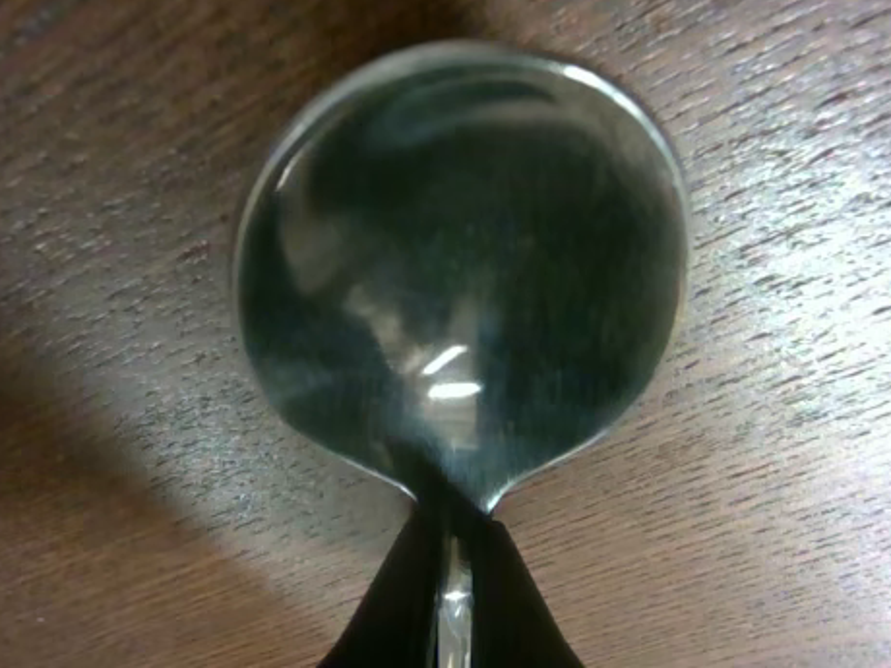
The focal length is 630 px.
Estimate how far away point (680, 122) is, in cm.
6.0
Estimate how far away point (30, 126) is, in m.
0.06
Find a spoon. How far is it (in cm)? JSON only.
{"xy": [461, 244], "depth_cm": 6.4}
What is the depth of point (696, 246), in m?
0.07
